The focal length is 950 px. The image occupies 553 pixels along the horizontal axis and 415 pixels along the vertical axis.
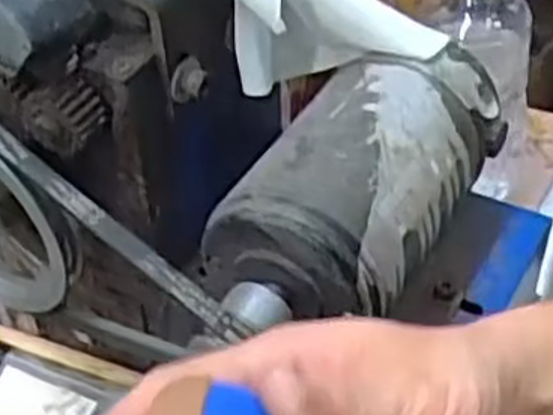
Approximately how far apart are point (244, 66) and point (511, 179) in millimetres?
264

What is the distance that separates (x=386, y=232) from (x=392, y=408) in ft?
0.461

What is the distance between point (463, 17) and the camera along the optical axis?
1.823ft

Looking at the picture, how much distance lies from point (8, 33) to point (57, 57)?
3.3cm

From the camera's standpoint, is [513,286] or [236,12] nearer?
[236,12]

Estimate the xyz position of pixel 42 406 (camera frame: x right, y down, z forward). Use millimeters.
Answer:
(-129, 111, 520)

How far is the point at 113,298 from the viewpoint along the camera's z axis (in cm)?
51.0

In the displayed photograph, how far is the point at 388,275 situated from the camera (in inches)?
16.18

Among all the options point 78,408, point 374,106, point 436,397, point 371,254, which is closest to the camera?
point 436,397

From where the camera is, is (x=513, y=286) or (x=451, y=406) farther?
(x=513, y=286)

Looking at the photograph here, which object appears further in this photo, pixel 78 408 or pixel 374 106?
pixel 78 408

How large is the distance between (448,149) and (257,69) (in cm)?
9.6

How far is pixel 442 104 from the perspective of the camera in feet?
1.496

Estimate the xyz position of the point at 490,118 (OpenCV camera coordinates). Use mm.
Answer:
(106, -44, 484)

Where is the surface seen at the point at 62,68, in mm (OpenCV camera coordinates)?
(-92, -60, 404)

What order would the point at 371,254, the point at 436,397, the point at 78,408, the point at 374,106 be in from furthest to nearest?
the point at 78,408 > the point at 374,106 > the point at 371,254 > the point at 436,397

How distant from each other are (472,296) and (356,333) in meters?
0.189

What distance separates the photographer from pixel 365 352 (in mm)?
300

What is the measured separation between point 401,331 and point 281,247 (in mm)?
97

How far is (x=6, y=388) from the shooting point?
1.756 feet

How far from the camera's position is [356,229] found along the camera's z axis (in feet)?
1.316

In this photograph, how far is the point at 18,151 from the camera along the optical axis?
38.4 cm

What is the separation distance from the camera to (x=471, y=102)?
47.0 centimetres
